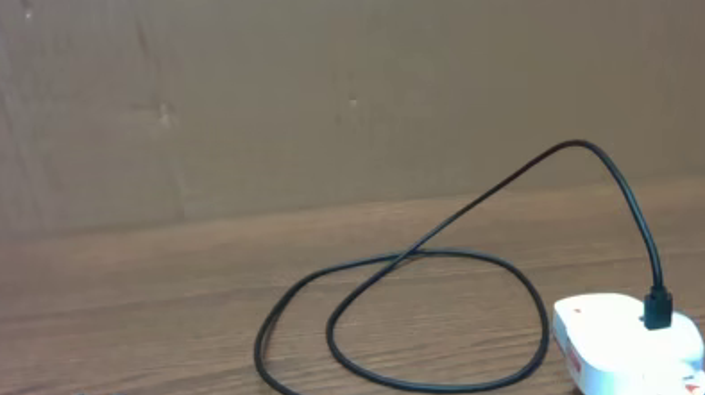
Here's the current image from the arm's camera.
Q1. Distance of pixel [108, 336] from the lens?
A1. about 0.458 meters

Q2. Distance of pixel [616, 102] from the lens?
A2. about 0.600 meters

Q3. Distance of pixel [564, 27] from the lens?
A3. about 0.572 meters

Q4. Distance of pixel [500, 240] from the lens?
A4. about 0.527 meters

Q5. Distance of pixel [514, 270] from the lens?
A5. about 0.470 meters

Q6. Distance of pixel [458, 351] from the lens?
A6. about 0.390 meters

